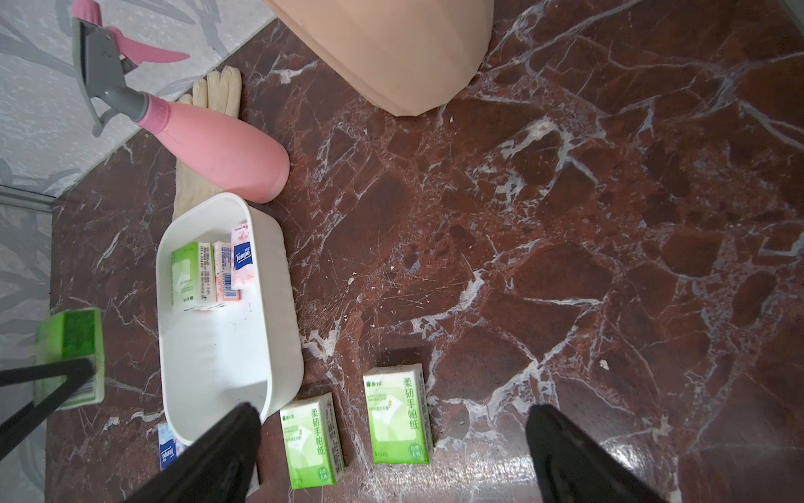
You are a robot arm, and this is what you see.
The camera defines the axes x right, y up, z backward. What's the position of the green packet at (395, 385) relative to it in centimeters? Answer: [0.2, -11.3, -26.1]
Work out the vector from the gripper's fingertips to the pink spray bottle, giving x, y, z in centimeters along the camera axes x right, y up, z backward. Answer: [-18.3, 15.6, -21.2]
